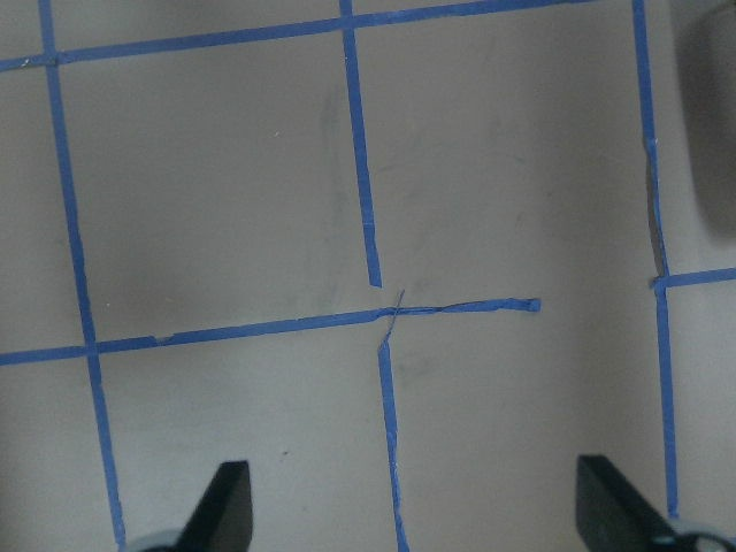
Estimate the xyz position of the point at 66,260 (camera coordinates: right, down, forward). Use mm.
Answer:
(-251, -14, 440)

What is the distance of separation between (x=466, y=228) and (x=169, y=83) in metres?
0.267

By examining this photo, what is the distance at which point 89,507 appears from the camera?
0.460 meters

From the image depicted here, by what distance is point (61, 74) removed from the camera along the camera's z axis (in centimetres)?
42.6

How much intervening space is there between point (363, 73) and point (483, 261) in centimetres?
18.1

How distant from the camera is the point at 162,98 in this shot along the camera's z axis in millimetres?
429

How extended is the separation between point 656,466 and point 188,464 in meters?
0.403

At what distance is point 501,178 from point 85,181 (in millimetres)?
340

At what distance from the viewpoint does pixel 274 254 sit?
441mm

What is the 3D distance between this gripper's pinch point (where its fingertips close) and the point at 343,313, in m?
0.289

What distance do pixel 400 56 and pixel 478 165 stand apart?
0.350ft

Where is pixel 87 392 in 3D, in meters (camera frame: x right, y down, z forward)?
(-0.238, 0.097, 0.450)

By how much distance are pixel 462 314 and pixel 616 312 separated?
0.129 metres

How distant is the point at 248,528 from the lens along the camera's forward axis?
0.470 ft

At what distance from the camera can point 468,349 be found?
0.450 m

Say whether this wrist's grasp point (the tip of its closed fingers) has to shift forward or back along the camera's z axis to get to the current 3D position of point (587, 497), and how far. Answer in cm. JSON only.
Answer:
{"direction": "back", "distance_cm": 2.2}

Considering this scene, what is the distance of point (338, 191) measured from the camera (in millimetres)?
437

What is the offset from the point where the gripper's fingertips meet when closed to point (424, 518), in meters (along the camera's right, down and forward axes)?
(0.036, 0.151, 0.303)

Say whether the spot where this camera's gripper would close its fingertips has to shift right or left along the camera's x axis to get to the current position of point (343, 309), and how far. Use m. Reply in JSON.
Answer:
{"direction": "left", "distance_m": 0.034}

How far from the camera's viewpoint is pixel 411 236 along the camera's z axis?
44.1 cm

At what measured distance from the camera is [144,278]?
17.40 inches

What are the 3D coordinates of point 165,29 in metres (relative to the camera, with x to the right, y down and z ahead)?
(-0.163, -0.198, 0.424)
